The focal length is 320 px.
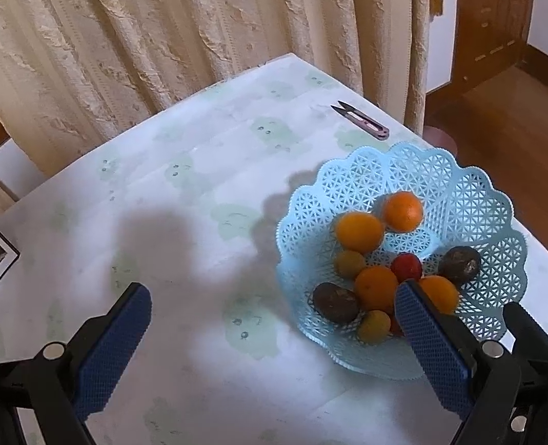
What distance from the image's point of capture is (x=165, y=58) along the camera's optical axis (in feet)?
2.154

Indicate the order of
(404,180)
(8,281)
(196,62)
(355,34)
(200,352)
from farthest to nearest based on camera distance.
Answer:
(355,34), (196,62), (8,281), (404,180), (200,352)

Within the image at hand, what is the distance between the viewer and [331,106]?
16.56 inches

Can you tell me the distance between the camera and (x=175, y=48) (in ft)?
2.120

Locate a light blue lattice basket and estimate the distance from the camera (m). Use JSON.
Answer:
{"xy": [470, 205], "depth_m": 0.257}

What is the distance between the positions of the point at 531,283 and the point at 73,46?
0.778m

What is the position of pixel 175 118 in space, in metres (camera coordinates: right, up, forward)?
(-0.163, 0.168, 0.479)

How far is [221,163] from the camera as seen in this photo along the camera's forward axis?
1.315ft

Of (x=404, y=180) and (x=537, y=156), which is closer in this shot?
(x=404, y=180)

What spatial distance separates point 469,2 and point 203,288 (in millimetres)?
1579

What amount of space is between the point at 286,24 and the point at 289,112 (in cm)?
41.5

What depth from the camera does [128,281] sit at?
0.329 metres

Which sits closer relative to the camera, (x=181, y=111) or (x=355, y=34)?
(x=181, y=111)

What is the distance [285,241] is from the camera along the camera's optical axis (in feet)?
0.856

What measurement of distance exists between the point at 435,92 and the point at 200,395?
1544 millimetres

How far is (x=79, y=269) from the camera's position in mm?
354

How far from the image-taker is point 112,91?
63.7 cm

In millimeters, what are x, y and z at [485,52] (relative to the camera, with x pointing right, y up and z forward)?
(1185, 909, 1260)
